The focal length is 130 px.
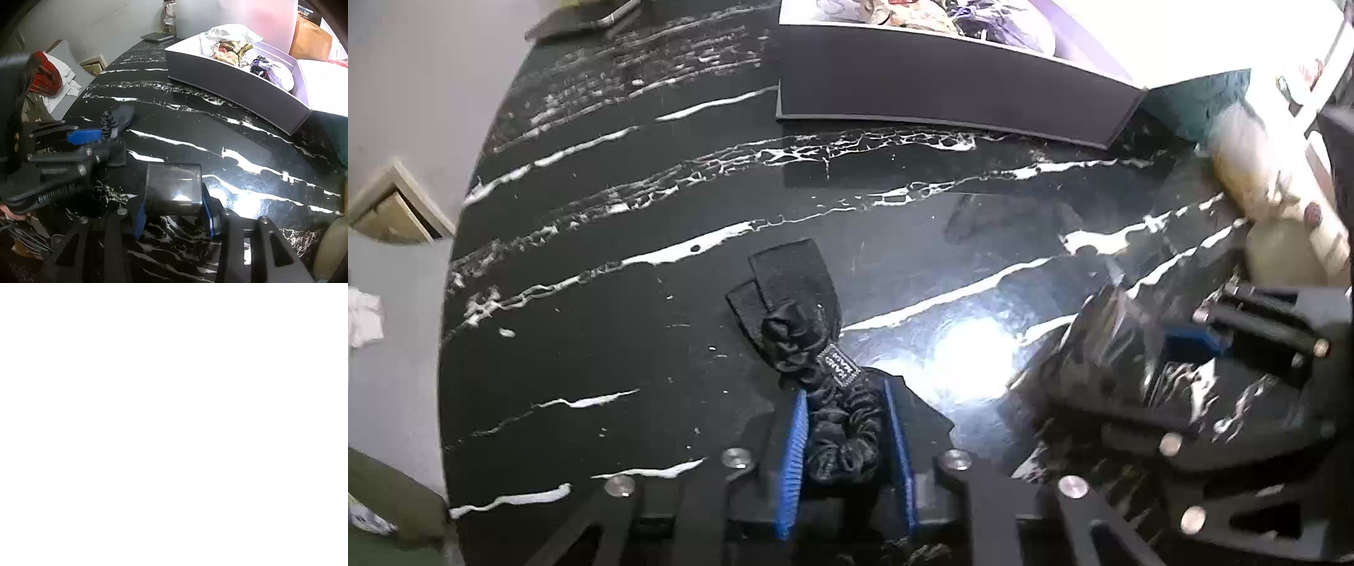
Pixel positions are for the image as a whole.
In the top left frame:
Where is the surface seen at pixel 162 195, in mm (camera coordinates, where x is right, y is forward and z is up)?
(-8, 97, -34)

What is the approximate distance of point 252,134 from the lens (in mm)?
147

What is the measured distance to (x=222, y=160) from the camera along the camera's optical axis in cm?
13.9

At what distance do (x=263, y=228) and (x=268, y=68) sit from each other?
0.793 feet

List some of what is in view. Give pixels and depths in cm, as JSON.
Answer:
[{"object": "smoky translucent cup", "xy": [174, 189], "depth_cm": 9.9}, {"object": "open box", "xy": [236, 85], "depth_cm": 14.5}]

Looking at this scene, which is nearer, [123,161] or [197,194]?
[197,194]

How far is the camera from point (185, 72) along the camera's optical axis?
18.4cm

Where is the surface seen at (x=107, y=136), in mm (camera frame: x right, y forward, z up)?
(-83, 155, 17)

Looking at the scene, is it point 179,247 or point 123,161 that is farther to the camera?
point 123,161

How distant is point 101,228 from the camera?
0.063 m

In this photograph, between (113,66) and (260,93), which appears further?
(113,66)

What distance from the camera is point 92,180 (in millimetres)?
147

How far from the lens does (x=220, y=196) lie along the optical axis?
0.122 m

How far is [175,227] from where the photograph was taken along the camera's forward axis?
114 mm

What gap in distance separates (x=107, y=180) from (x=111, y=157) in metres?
0.029

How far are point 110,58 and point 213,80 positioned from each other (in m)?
0.851

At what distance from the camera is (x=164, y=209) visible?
0.094 m

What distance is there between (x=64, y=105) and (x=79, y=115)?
656mm
